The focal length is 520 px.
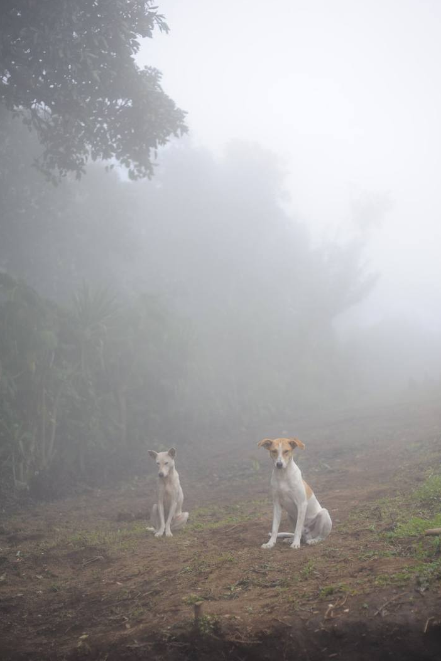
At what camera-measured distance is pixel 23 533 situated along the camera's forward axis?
9.75 meters

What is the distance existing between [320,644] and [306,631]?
0.13 meters

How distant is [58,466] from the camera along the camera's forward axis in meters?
15.6

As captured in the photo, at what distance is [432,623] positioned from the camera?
3743 millimetres

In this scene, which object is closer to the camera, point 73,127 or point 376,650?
point 376,650

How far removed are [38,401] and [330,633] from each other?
13.0 meters

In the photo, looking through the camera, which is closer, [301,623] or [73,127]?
[301,623]

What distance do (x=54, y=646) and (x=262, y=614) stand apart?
185 centimetres

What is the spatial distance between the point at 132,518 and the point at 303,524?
515 centimetres

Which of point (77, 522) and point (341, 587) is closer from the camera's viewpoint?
point (341, 587)

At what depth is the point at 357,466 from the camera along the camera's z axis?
42.4 ft

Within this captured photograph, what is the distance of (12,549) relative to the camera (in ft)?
27.8

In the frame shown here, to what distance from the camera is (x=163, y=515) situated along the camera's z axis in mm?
8535

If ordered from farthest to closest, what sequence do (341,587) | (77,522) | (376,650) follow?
(77,522) > (341,587) > (376,650)

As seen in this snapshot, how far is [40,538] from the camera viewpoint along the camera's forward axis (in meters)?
9.33

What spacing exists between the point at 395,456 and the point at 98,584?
9.01m

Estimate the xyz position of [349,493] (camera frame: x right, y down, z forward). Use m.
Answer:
(2.39, 3.01, 9.60)

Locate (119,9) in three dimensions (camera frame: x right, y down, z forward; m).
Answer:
(-2.55, -8.07, 12.93)

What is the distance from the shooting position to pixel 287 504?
6.59 m

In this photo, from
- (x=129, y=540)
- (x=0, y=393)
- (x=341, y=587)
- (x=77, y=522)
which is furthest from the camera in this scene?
(x=0, y=393)

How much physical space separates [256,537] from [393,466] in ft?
18.7

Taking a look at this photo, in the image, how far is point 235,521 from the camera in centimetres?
865

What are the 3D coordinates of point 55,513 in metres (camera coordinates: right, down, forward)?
(-3.78, 4.21, 12.05)
